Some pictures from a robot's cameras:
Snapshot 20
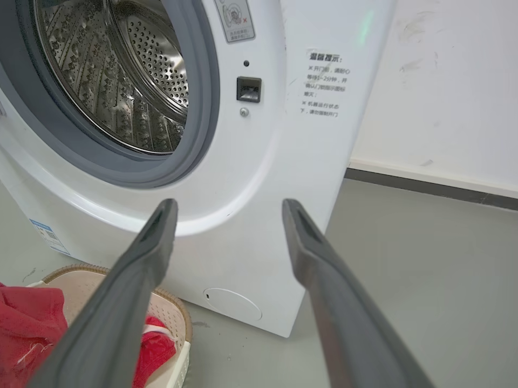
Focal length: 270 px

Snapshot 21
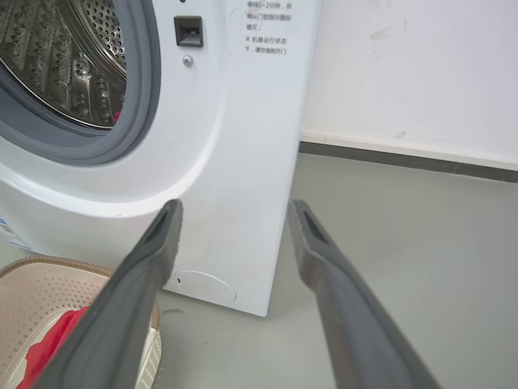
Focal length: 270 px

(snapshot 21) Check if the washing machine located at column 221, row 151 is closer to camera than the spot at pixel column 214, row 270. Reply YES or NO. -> YES.
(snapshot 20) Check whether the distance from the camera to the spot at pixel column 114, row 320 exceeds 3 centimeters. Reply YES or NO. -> YES.
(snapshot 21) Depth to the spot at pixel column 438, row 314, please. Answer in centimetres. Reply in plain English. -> The range from the camera to the spot at pixel column 438, row 314 is 54.9 centimeters.
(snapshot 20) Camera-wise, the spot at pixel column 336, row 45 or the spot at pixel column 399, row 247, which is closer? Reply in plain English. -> Weighing the spot at pixel column 336, row 45 against the spot at pixel column 399, row 247 for camera distance, the nearer is the spot at pixel column 336, row 45.
